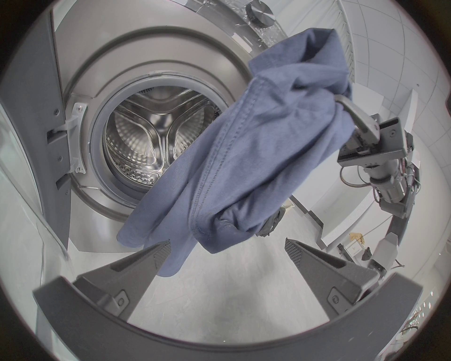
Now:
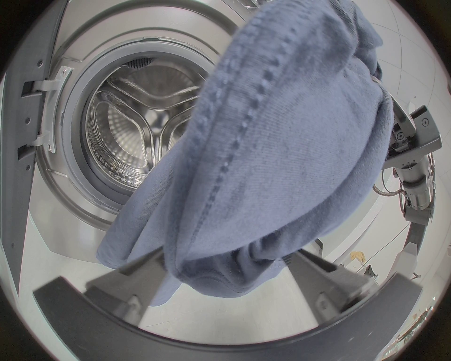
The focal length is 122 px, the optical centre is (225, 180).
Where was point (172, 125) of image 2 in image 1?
[176, 125]
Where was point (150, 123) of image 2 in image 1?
[155, 124]
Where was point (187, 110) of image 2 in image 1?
[189, 110]
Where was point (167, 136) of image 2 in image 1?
[173, 134]
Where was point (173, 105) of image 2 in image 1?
[175, 107]
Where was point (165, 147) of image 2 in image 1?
[172, 143]
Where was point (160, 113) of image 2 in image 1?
[164, 115]
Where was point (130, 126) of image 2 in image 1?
[138, 129]
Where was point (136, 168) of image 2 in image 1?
[146, 165]
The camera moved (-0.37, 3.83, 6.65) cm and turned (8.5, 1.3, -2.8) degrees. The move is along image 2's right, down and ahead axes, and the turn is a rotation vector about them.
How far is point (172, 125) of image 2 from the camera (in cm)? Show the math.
Match in image 1: (176, 125)
Lens distortion: too large to triangulate
Depth by eye ≈ 40.8 cm
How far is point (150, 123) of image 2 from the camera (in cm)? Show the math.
Match in image 1: (155, 124)
Lens distortion: too large to triangulate
Depth by eye ≈ 36.8 cm
